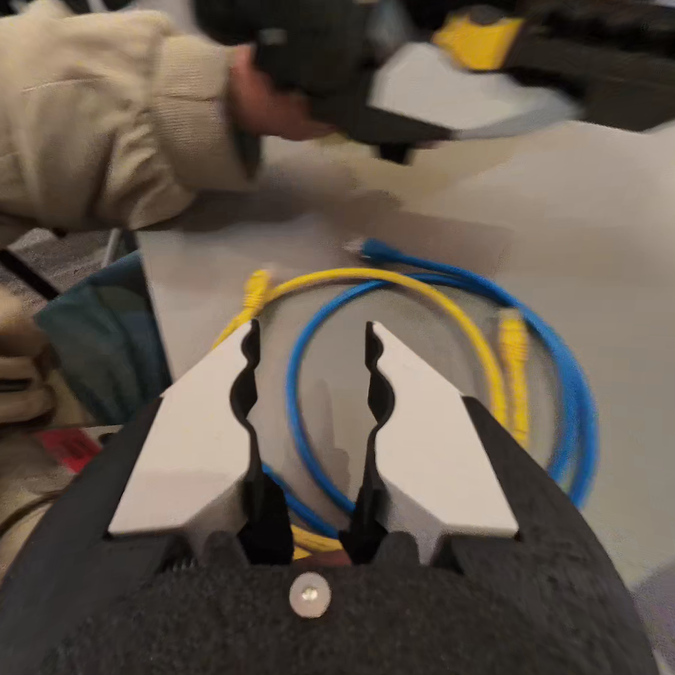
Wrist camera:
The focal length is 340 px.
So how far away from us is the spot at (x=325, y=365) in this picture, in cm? approximately 21.5cm
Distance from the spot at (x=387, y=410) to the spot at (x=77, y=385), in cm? approximately 32.0cm
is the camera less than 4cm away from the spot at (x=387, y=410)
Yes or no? no
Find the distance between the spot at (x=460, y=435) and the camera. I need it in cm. approximately 8.1cm
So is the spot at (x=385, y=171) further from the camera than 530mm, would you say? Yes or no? no
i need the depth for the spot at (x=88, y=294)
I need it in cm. approximately 35.9cm
